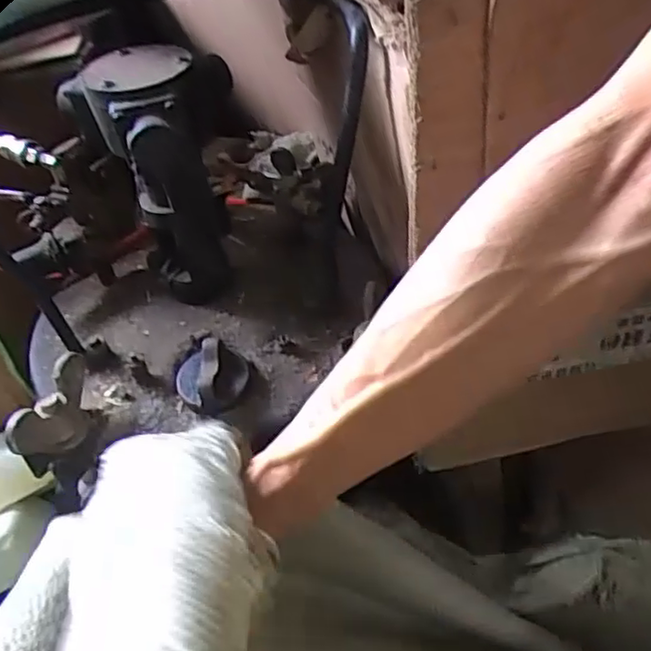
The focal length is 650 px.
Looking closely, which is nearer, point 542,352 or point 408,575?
point 542,352

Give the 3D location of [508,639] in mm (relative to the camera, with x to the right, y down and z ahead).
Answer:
(161, 277, 575)

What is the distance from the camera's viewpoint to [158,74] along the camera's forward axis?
0.462 m

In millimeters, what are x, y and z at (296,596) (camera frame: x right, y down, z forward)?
(-22, 212, 509)

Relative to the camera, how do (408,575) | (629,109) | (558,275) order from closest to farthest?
(629,109)
(558,275)
(408,575)

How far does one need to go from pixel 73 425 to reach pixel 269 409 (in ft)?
0.492

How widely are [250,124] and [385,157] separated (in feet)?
1.517

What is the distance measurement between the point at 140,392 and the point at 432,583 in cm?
29.1

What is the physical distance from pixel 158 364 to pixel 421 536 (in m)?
0.284

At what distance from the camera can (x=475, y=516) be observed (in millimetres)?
816

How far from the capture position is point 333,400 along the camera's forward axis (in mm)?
330

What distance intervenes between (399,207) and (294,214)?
0.112 metres

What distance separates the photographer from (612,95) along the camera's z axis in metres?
0.244

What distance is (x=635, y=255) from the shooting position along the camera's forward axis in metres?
0.256

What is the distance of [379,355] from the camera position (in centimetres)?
31.0

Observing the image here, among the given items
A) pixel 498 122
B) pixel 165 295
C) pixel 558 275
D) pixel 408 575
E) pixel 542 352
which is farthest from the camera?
pixel 165 295

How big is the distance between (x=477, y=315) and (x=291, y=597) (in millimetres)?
324

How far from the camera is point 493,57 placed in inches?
13.92

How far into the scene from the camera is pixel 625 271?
0.262 meters

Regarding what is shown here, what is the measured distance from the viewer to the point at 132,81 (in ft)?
1.488

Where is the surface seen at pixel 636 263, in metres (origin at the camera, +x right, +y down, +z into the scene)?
(0.124, -0.025, 0.259)

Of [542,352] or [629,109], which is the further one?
[542,352]
